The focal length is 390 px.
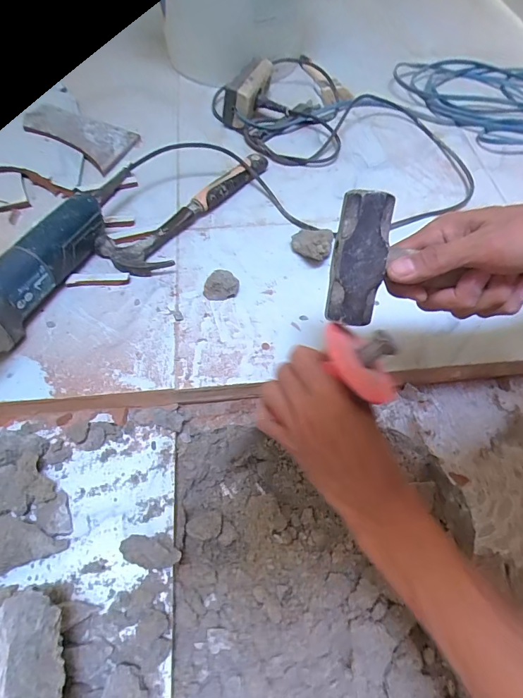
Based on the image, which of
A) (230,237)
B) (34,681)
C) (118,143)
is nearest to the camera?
(34,681)

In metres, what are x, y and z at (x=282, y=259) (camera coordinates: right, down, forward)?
(0.028, -0.121, 0.534)

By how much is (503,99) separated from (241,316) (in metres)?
0.695

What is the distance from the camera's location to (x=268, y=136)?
0.663m

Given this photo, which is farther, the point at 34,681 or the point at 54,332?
the point at 54,332

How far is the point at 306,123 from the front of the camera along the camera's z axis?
0.692 meters

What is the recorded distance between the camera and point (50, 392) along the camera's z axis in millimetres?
423

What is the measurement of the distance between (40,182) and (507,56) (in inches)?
55.37

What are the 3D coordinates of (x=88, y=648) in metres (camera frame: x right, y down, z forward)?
(-0.143, 0.247, 0.325)

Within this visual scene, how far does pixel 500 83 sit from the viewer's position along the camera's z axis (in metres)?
0.784

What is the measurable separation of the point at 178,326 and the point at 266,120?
0.428 meters

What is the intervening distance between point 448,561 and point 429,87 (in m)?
0.849

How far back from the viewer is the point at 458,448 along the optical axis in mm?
443

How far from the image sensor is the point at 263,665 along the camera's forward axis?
0.355 m

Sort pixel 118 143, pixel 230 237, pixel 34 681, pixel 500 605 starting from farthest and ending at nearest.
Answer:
1. pixel 118 143
2. pixel 230 237
3. pixel 34 681
4. pixel 500 605

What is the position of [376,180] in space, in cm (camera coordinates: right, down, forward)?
(18.6, -27.4, 63.9)

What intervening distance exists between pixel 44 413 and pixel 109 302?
0.147m

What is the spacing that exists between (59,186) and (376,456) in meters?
0.572

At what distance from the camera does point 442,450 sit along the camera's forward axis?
44.2 cm

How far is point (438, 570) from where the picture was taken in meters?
0.252

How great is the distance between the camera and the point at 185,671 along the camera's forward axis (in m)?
0.350

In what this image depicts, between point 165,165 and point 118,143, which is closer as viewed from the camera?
point 165,165

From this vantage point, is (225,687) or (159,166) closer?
(225,687)
